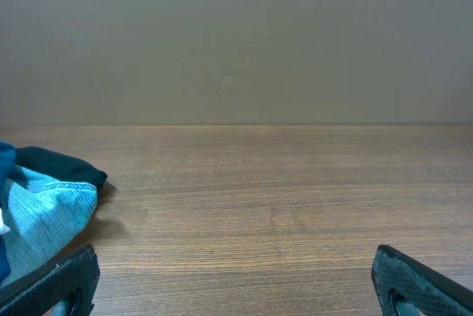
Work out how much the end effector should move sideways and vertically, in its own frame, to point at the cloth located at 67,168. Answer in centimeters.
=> Move 23.8cm to the left and 11.3cm down.
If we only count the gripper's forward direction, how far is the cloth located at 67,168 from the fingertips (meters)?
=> Approximately 0.277m.
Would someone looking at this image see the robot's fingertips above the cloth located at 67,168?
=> No.
